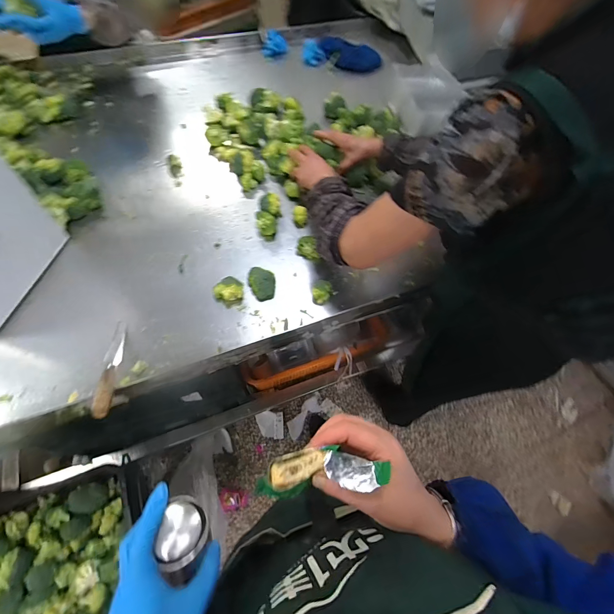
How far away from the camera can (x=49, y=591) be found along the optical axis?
0.93 metres

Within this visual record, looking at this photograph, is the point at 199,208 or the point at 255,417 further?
the point at 255,417

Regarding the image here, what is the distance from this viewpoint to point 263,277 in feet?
2.20

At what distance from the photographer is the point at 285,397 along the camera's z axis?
1394 millimetres

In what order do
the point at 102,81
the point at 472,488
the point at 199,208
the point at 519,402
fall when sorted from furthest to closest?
the point at 519,402 > the point at 102,81 > the point at 199,208 > the point at 472,488

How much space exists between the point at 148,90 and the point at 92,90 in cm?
17.8

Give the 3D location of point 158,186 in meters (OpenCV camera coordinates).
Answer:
(-0.386, -0.312, 0.819)

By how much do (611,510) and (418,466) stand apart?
734 mm

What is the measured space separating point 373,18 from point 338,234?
3.911ft

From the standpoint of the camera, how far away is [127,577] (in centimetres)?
29.2

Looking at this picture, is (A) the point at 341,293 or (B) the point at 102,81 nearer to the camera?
(A) the point at 341,293

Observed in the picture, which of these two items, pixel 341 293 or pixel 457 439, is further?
pixel 457 439

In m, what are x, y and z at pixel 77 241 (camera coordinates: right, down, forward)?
(-0.523, -0.149, 0.718)

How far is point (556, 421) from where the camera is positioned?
140.8cm

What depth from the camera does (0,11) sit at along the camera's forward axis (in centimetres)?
73.0

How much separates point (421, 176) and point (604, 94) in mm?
332

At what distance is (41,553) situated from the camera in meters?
0.94

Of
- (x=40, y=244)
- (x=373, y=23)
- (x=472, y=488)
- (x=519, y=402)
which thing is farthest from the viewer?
(x=519, y=402)

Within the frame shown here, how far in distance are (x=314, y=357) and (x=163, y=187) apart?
2.720 feet

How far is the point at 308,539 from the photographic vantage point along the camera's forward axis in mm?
389

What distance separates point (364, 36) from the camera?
1250 millimetres

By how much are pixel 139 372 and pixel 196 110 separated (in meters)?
0.84

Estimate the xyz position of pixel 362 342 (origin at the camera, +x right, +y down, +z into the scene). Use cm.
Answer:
(22.8, 14.7, 129.8)
